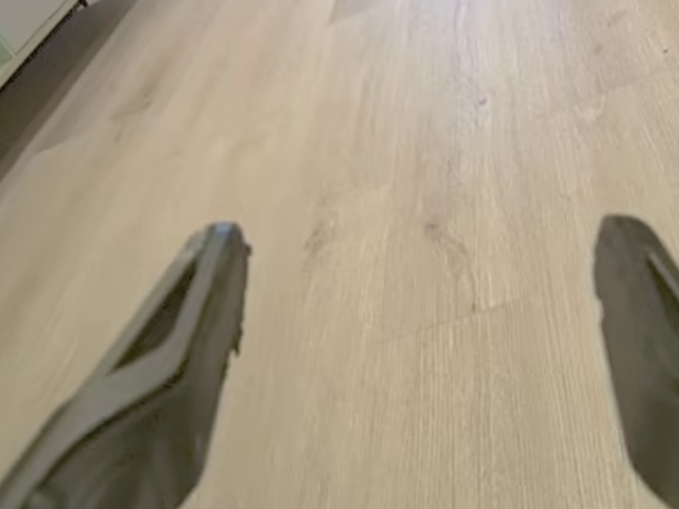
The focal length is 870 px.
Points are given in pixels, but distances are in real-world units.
The spot at (602, 93) and the spot at (541, 371) sit about 0.411 m from each other.
The spot at (118, 132) and the spot at (460, 255) sit about 1.040 m from each other.
The spot at (548, 11) and the spot at (44, 167) sit about 1.097 m from each other.
